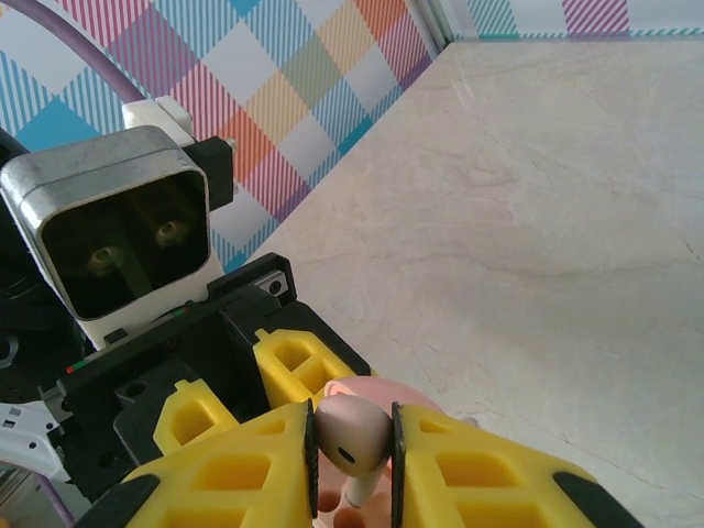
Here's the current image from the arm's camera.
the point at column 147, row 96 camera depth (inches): 23.8
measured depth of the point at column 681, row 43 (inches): 19.3
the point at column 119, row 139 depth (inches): 4.3
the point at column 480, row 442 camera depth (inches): 2.8
